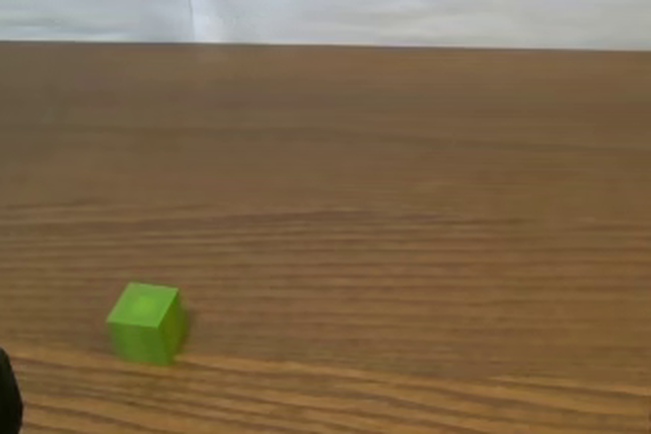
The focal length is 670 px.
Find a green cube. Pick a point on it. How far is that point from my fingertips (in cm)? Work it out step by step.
Where the fingertips would meet: at (334, 389), depth ≈ 9.9 cm
Green cube: at (147, 319), depth ≈ 31.4 cm
Forward = object depth - fingertip depth = 31.4 - 9.9 = 21.5 cm
Right of the fingertips ≈ -8.8 cm
Down from the fingertips ≈ 3.3 cm
Distance = √(forward² + right² + down²) = √(21.5² + (-8.8)² + 3.3²) = 23.5 cm
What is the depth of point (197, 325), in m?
0.342
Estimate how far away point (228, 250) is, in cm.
39.2
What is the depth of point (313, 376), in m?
0.311
